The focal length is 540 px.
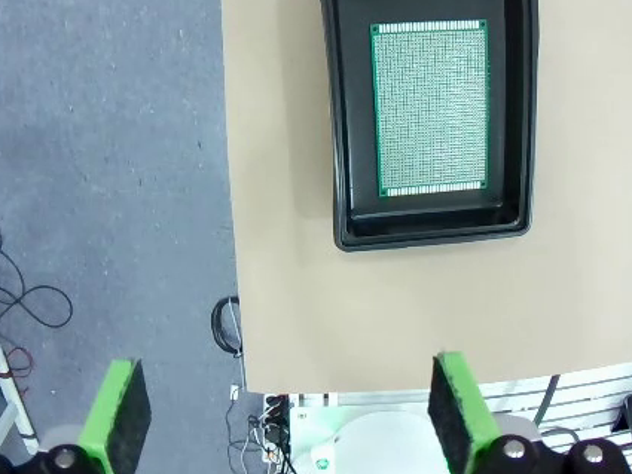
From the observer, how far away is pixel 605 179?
14.95 inches

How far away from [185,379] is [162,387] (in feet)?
0.269

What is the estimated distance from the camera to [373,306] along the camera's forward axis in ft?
1.371

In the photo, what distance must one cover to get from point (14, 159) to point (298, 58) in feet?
3.906

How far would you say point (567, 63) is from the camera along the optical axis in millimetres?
342

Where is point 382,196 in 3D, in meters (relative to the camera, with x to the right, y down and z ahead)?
(0.048, -0.028, 0.377)

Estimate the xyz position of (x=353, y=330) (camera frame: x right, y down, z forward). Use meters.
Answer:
(0.030, 0.076, 0.427)

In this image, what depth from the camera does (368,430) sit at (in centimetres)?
61.0

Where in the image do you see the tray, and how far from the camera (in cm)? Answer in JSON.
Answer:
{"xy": [351, 107], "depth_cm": 35.0}

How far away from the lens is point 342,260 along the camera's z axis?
1.313 feet

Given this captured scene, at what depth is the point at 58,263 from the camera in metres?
1.367

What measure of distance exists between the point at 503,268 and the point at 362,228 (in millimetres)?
128

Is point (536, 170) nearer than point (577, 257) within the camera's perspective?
Yes

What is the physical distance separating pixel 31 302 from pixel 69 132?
21.61 inches

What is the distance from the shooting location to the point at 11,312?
1436 millimetres

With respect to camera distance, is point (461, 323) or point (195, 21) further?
point (195, 21)

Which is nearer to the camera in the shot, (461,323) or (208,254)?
(461,323)

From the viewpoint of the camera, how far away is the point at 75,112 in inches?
46.88
